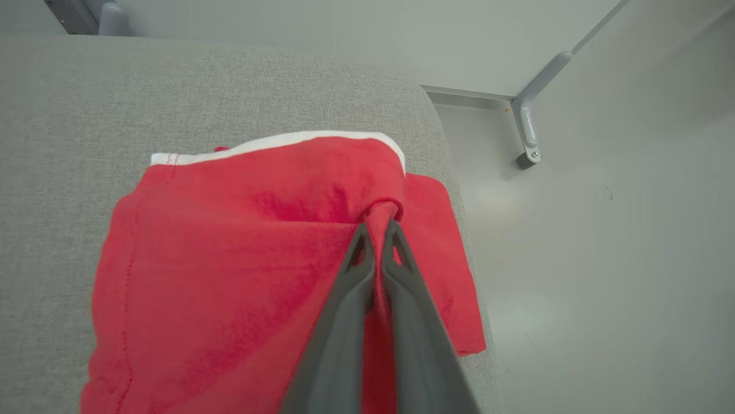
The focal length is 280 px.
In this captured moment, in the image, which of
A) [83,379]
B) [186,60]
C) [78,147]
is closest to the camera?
[83,379]

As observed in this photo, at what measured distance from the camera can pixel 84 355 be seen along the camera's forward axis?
160 millimetres

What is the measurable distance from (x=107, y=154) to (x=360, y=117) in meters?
0.209

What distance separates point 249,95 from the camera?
0.848ft

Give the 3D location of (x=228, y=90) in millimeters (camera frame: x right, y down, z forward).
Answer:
(-125, -103, 254)

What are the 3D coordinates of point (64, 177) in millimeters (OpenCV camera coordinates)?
(-210, -19, 188)

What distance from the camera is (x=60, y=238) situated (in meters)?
0.175

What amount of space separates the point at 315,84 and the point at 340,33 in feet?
1.272

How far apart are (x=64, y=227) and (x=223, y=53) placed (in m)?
0.197

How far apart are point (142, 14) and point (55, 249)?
55.6cm

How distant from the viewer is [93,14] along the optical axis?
477 mm

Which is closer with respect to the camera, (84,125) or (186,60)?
(84,125)

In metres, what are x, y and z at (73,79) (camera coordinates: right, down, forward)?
(-0.239, -0.102, 0.218)

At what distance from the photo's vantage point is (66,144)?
0.197 meters

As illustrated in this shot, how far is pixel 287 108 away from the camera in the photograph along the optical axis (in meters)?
0.265

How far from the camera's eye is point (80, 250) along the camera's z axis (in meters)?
0.177

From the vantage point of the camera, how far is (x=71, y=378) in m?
0.155

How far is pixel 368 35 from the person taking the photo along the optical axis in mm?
607

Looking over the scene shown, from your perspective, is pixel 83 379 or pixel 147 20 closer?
pixel 83 379

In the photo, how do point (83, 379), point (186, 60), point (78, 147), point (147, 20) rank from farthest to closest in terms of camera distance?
point (147, 20) > point (186, 60) > point (78, 147) > point (83, 379)

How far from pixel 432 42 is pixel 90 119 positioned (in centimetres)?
63.9

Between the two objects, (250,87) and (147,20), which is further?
(147,20)

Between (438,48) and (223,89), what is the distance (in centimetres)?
56.4
